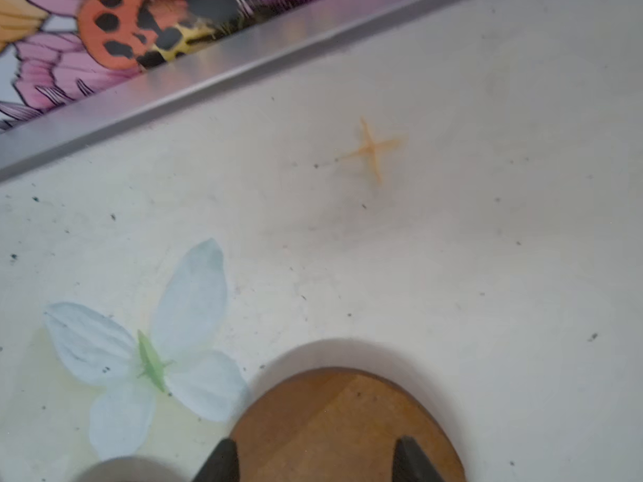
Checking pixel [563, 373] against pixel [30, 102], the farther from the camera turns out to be pixel [30, 102].
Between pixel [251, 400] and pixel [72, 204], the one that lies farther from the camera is pixel [72, 204].
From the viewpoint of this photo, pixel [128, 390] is 176mm away.
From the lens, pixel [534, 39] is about 169mm away.
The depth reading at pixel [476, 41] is 172mm.
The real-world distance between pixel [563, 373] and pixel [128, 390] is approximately 203mm.
